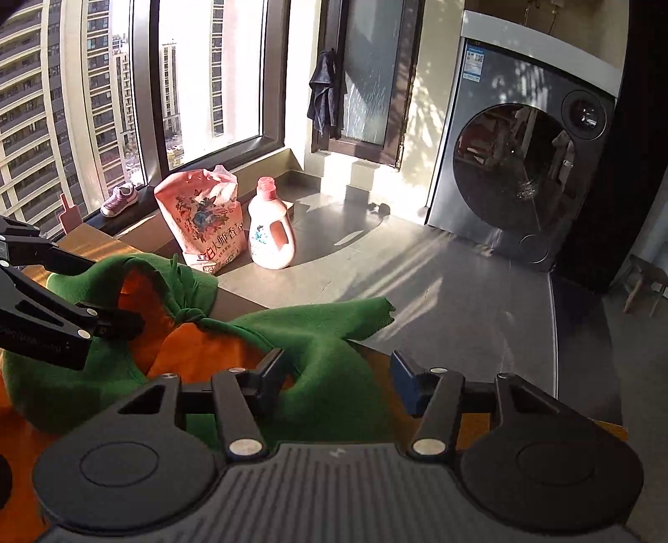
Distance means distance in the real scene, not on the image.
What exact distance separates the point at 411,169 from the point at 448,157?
0.228 meters

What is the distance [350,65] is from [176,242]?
1.133m

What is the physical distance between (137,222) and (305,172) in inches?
39.77

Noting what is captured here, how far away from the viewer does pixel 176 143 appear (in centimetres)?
110.4

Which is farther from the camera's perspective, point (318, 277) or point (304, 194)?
point (304, 194)

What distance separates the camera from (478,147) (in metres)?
1.106

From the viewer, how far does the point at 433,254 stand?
127.0 centimetres

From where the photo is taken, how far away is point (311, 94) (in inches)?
53.47

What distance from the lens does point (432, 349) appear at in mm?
902

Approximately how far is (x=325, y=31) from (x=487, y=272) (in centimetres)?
136.7

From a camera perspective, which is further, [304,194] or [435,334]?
[304,194]

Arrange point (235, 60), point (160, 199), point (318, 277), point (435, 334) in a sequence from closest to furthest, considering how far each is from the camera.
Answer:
point (160, 199) < point (435, 334) < point (318, 277) < point (235, 60)

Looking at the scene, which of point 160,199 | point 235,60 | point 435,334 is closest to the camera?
point 160,199

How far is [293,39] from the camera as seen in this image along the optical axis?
47.51 inches

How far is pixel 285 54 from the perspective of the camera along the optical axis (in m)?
1.273

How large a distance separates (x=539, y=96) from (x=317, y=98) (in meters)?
1.006

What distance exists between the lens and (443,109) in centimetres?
113.5

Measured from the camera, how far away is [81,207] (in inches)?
31.05

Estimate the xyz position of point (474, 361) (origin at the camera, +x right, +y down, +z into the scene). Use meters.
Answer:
(0.415, 0.231, 0.876)

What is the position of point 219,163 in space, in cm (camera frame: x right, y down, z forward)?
(-54.1, -55.8, 125.5)

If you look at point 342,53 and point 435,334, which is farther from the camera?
point 342,53

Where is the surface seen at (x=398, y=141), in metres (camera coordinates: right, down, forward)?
(0.276, -0.688, 1.346)

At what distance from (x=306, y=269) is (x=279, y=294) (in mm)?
160
